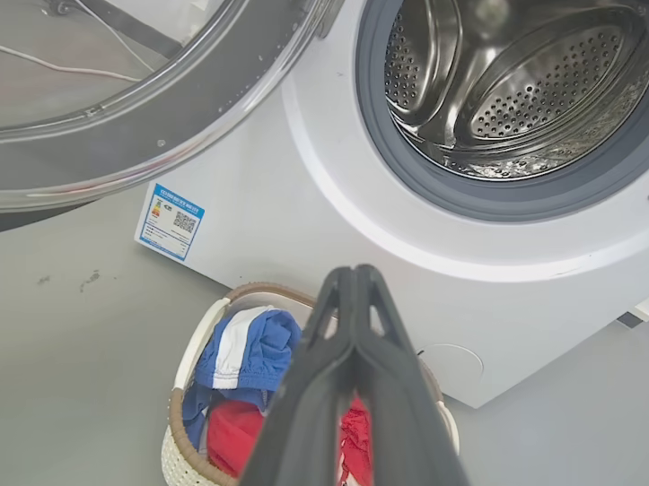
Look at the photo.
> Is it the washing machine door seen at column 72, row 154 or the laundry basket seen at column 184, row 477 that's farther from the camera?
laundry basket
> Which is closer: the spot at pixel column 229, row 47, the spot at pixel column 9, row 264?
spot at pixel column 229, row 47
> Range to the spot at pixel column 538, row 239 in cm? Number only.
51.8
